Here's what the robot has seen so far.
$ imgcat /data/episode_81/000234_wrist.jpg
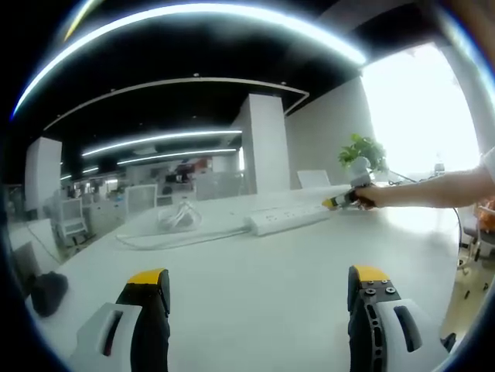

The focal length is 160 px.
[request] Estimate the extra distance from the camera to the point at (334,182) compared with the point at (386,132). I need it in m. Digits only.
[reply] 1.1
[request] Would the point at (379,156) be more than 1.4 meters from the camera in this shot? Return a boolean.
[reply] False
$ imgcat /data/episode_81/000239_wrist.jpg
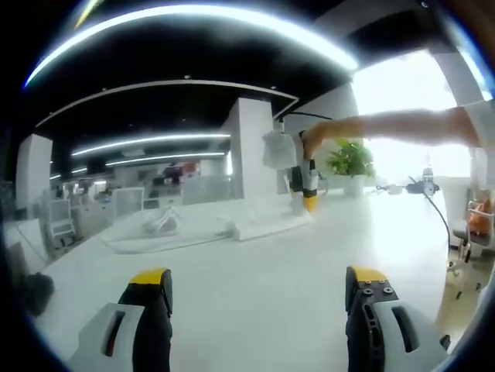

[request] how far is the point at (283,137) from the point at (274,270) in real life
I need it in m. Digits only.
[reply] 0.2
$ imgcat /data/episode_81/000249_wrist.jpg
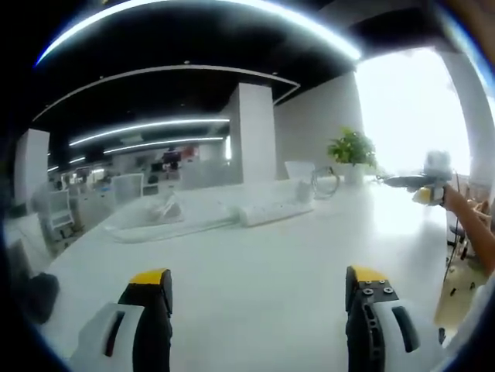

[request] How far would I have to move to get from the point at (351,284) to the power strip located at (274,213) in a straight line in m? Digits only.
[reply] 0.3
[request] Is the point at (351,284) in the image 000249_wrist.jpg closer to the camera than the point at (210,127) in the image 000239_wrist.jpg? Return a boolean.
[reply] True
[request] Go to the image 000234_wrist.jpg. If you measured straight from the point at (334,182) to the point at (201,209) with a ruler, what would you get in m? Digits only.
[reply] 2.6
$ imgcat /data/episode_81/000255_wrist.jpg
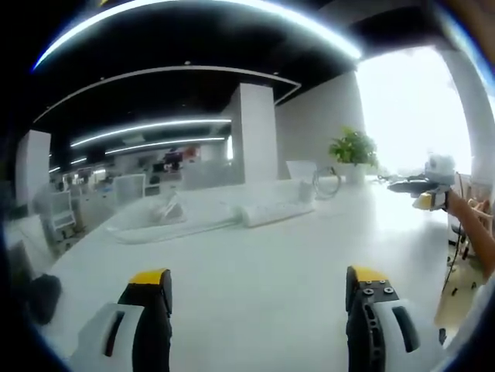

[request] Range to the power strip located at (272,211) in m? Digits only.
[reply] 0.3
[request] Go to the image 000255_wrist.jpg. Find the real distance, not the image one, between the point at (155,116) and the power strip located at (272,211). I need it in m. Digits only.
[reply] 4.6
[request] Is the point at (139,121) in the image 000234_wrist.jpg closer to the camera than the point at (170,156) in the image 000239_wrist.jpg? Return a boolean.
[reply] True
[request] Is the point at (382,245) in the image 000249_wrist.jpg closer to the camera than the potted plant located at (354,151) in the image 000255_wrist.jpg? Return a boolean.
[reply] True
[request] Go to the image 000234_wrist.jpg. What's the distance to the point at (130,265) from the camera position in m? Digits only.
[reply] 0.2
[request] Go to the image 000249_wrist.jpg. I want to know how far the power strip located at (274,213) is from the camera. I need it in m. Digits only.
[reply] 0.3
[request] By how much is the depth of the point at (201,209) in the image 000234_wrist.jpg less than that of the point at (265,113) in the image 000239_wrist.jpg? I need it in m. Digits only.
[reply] 2.6
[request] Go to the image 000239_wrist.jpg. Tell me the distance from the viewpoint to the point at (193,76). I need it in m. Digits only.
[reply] 2.1
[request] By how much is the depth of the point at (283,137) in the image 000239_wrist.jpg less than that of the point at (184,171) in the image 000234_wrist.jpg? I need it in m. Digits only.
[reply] 4.0
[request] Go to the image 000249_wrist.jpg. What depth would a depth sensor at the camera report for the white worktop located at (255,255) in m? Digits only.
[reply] 0.2
